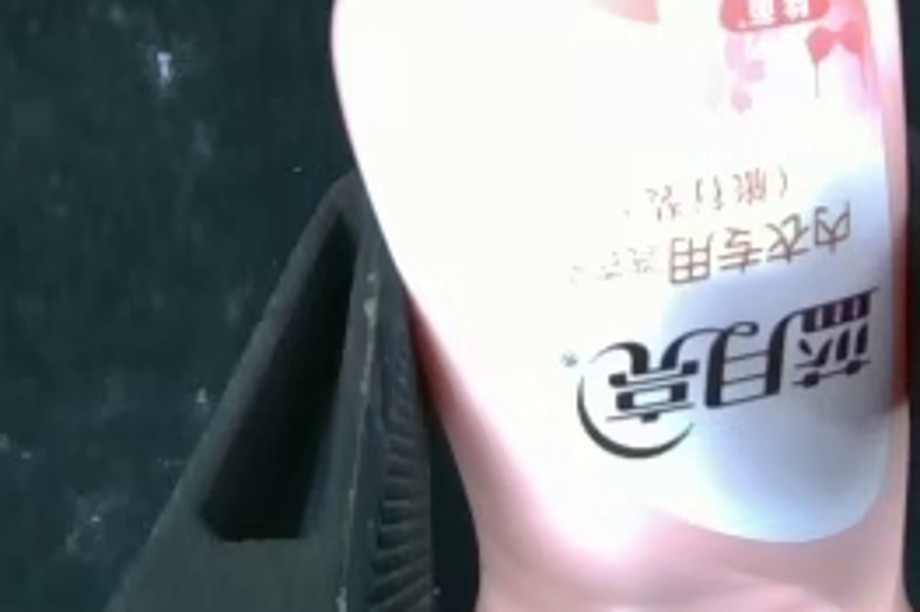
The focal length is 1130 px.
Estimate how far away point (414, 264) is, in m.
0.10
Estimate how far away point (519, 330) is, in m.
0.10
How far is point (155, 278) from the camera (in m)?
0.12
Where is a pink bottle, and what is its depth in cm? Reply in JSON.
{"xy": [620, 68], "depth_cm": 9.2}
